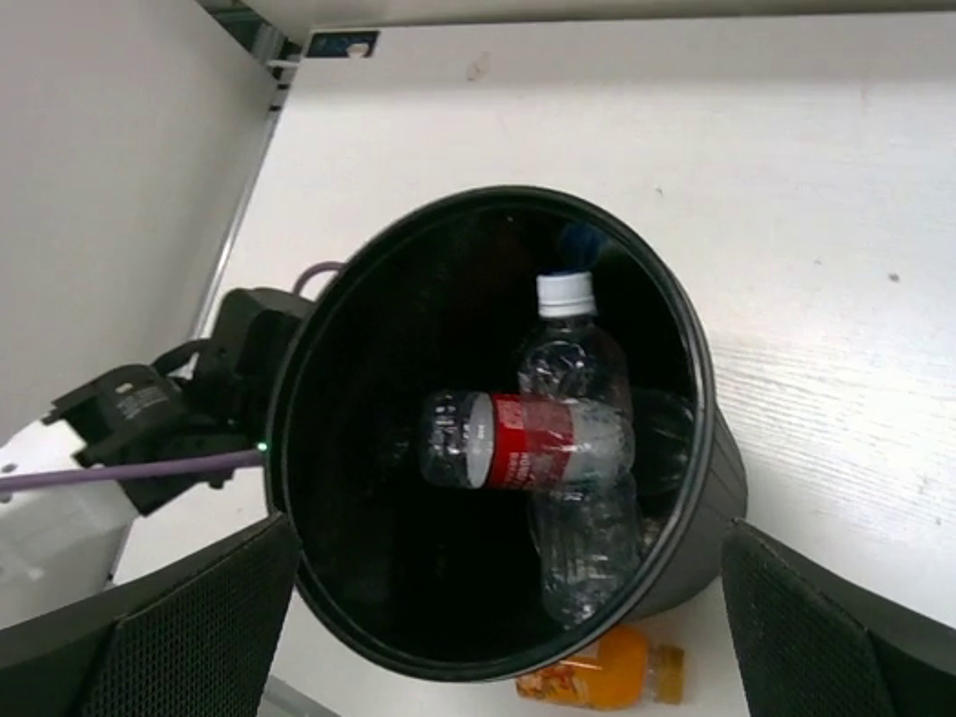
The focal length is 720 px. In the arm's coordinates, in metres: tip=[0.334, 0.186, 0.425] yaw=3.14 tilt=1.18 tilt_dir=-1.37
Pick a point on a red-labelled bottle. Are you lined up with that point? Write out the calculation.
Red-labelled bottle: at (546, 442)
Spot straight below the gripper: (776, 599)
Offset right in the image ~ -0.107 m
Offset up in the image ~ 0.089 m
Image right, in the arm's axes = (cos(yaw), sin(yaw)) = (cos(3.14), sin(3.14)) = (-1.000, 0.002)
Image up, in the arm's axes = (-sin(yaw), cos(yaw)) = (-0.002, -1.000)
Move = offset right * image right + offset up * image up = -0.107 * (-1.000, 0.002) + 0.089 * (-0.002, -1.000) = (0.107, -0.089) m
Goal = tip + move = (0.334, 0.186) + (0.107, -0.089) = (0.441, 0.097) m
Distance to move = sqrt(0.107**2 + (-0.089)**2) = 0.139 m
Lined up (within 0.02 m)? 0.139 >= 0.02, so no
